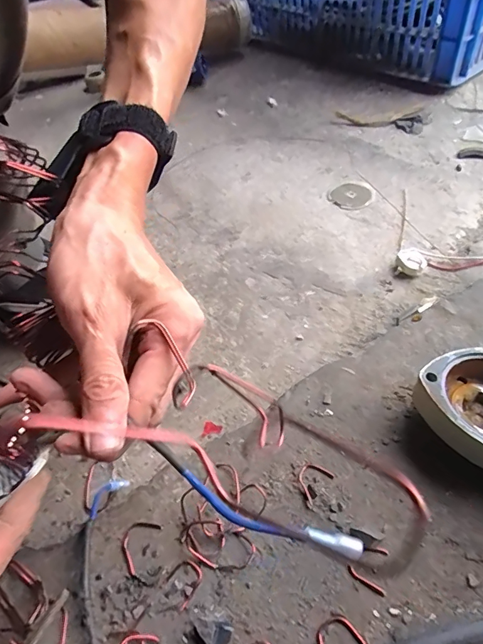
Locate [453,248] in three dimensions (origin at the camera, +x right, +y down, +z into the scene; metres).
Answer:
(0.227, -0.079, 0.446)

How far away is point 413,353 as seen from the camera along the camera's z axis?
31.9 centimetres

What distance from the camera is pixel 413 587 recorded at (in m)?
0.229

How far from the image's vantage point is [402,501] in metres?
0.256

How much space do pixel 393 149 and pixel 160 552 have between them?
554 mm

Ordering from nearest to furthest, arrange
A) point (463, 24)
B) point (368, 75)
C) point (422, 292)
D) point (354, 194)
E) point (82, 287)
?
point (82, 287), point (422, 292), point (354, 194), point (463, 24), point (368, 75)

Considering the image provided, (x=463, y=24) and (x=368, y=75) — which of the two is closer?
(x=463, y=24)

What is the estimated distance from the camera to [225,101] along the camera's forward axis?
2.421ft

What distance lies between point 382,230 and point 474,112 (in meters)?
0.302

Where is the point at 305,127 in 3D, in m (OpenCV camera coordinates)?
(0.100, -0.300, 0.647)

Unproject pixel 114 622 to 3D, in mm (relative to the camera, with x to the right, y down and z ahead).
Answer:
(-69, 163, 240)

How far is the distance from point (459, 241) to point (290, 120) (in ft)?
1.181

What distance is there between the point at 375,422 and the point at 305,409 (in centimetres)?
4.8

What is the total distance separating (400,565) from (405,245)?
1.068 feet

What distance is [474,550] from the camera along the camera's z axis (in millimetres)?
236

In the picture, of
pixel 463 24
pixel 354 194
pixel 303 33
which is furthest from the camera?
pixel 303 33

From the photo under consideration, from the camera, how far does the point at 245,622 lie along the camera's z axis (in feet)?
0.758

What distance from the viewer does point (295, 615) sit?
0.754ft

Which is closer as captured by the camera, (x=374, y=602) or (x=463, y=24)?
(x=374, y=602)

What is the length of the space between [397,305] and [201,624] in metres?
0.306

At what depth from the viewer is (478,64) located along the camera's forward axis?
70.2 cm

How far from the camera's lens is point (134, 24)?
27.4cm

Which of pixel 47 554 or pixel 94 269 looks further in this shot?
pixel 47 554
